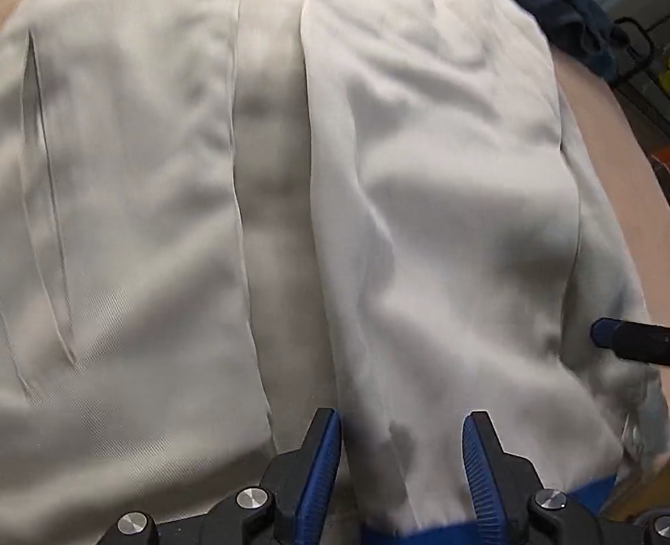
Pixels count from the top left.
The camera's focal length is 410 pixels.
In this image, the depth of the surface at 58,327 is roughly 13 cm.
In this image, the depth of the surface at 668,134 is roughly 204 cm.
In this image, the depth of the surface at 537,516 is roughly 7 cm.
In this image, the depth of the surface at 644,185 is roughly 41 cm.
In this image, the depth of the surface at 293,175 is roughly 19 cm.
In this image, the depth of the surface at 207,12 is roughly 20 cm.
